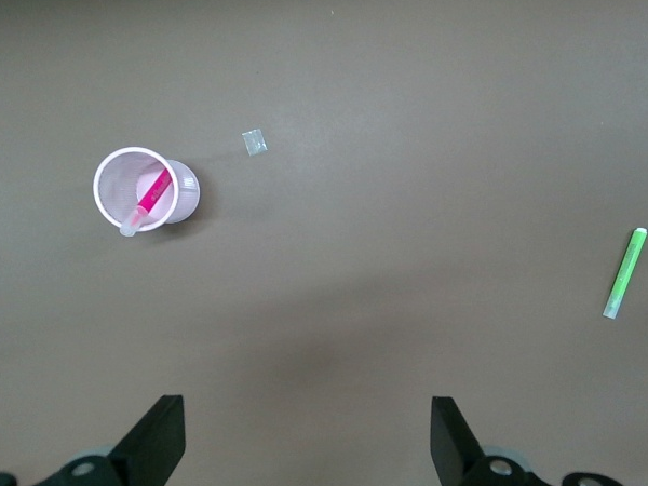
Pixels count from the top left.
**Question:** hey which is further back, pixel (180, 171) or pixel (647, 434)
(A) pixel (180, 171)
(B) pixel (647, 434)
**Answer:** (B)

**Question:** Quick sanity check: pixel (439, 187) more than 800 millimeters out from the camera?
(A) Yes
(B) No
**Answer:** (B)

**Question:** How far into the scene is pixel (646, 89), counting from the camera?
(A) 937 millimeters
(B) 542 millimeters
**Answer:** (B)

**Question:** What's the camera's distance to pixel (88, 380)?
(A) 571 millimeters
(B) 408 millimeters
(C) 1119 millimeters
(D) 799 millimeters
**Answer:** (A)

